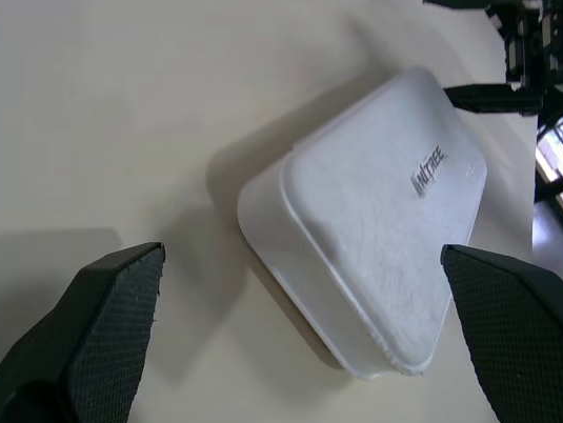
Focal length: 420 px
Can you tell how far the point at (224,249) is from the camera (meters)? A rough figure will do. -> roughly 0.14 meters
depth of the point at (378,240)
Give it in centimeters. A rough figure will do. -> roughly 14 centimeters
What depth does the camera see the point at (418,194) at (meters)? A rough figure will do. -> roughly 0.18 meters
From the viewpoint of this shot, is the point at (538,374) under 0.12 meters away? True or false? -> true
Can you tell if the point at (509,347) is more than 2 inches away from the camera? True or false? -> true
